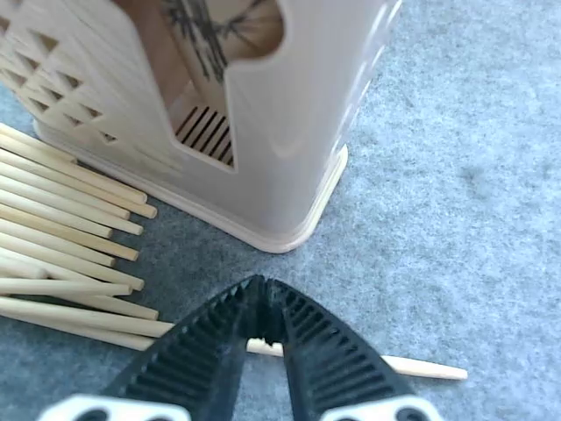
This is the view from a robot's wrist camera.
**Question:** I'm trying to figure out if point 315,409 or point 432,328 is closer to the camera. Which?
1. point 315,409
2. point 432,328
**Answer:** 1

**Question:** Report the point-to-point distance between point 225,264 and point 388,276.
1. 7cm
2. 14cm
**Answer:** 1

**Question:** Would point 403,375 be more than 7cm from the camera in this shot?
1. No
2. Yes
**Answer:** 2

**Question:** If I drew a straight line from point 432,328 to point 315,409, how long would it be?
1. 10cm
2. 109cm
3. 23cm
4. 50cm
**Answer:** 1

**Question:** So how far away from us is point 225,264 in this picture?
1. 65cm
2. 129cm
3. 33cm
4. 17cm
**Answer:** 4

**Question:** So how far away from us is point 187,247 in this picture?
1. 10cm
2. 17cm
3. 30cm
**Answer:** 2

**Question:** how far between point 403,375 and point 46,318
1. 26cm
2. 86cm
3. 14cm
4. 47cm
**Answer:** 3

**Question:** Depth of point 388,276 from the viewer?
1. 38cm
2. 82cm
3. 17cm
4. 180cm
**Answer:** 3

